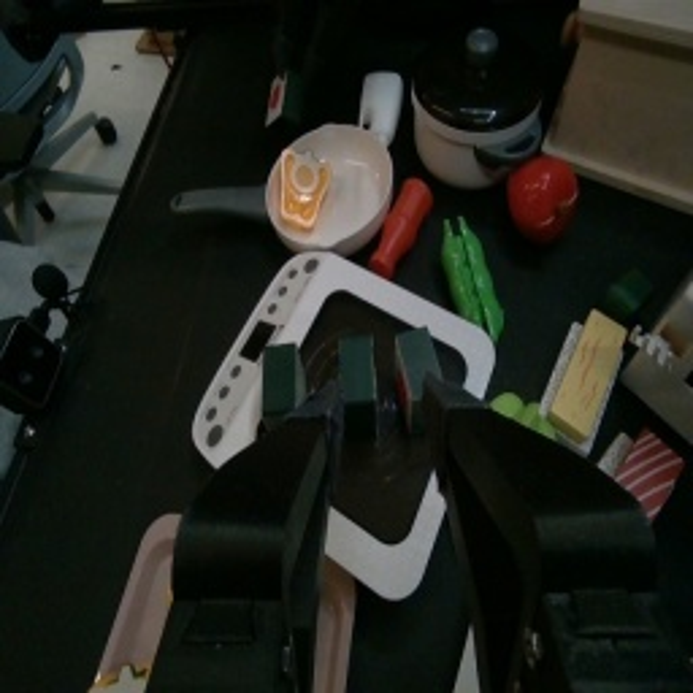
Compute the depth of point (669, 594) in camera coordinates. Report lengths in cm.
The camera is 26.7 centimeters from point (669, 594).
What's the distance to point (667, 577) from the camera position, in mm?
About 270 millimeters.
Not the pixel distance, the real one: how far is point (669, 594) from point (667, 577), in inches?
Just about 0.3 inches.
